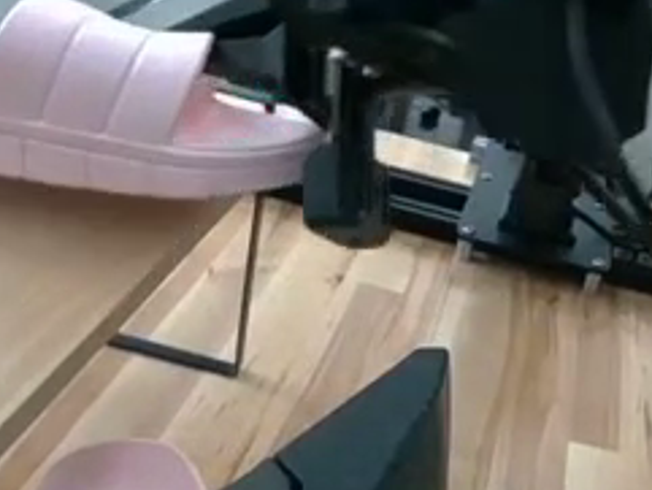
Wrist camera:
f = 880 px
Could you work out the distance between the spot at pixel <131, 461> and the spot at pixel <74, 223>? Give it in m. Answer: Straight line: 0.152 meters.
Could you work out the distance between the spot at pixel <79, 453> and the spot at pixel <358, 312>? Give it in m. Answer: Straight line: 0.214 meters.
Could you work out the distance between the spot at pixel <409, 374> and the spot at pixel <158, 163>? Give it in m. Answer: Straight line: 0.299 meters.
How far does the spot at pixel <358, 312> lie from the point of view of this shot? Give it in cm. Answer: About 63.6 centimeters from the camera.
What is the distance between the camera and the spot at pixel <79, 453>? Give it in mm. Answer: Roughly 494 millimeters.
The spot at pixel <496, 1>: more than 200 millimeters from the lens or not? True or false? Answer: True.
